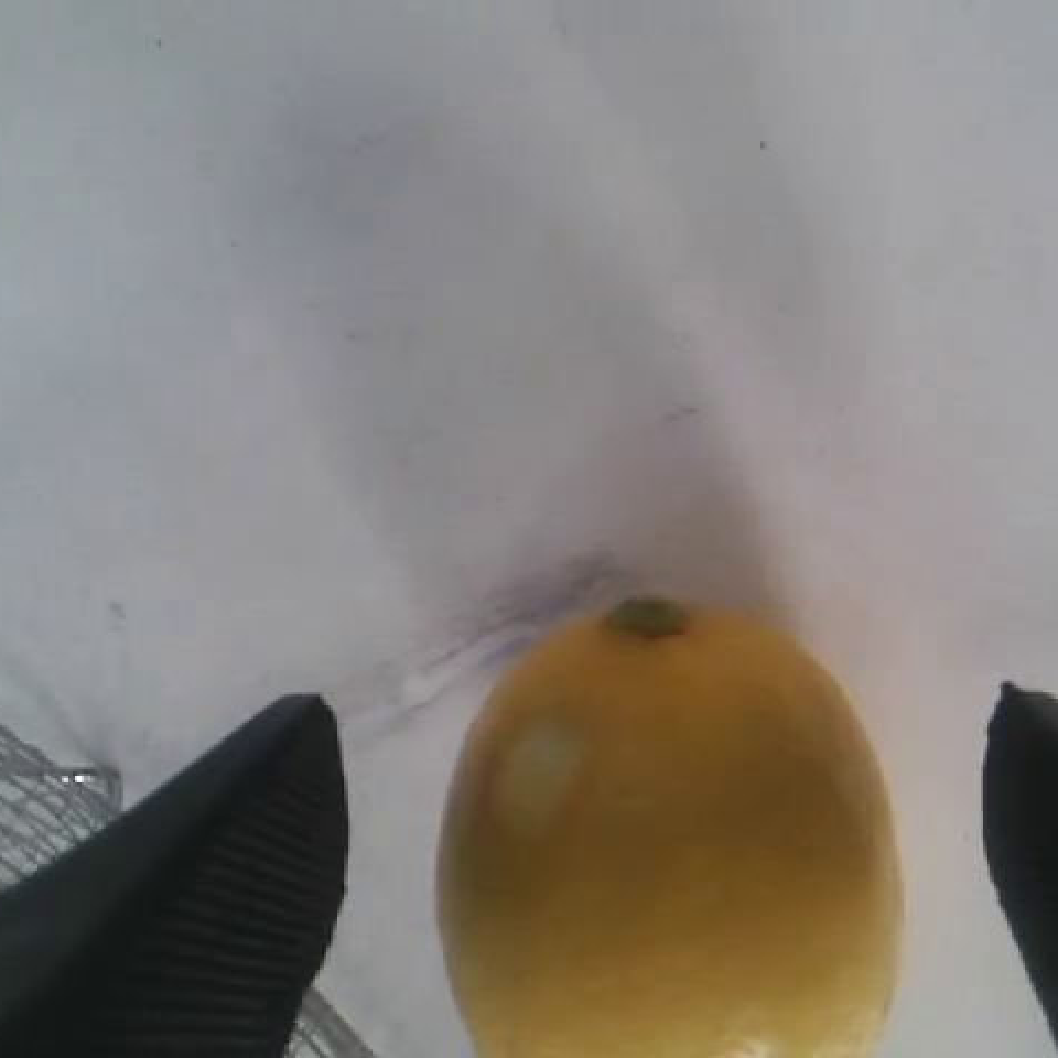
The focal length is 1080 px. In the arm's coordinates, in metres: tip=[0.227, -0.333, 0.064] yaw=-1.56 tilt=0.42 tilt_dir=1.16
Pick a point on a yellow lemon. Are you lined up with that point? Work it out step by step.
Yellow lemon: at (668, 838)
Where the gripper would land: (665, 769)
Gap right in the picture ~ 0.005 m
Gap up in the picture ~ -0.001 m
Picture right, in the arm's axes = (cos(yaw), sin(yaw)) = (cos(-1.56), sin(-1.56)) = (0.011, -1.000)
Picture up, in the arm's axes = (-sin(yaw), cos(yaw)) = (1.000, 0.011)
Move = gap right * picture right + gap up * picture up = 0.005 * (0.011, -1.000) + (-0.001) * (1.000, 0.011) = (-0.001, -0.005) m
New position = tip + move = (0.227, -0.333) + (-0.001, -0.005) = (0.226, -0.338) m
Length of the move = sqrt((-0.001)**2 + (-0.005)**2) = 0.005 m
Lined up (within 0.02 m)? 0.005 < 0.02, so yes
